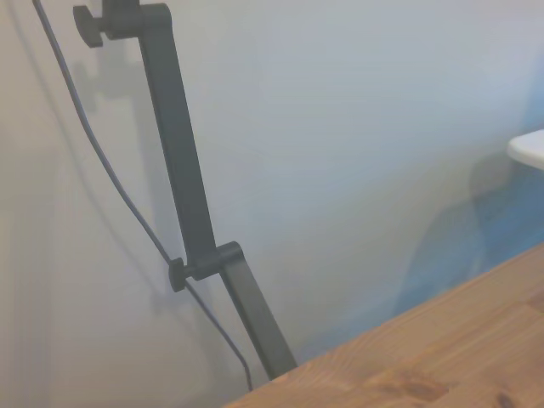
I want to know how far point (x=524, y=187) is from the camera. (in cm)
About 113.9 centimeters

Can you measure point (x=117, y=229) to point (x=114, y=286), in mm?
About 81 millimeters

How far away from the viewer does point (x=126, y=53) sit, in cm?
About 58.3 centimeters

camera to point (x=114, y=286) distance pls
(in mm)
About 687 millimeters

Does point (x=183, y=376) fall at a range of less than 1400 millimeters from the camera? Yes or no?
Yes

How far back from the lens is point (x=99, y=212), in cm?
About 63.8 centimeters

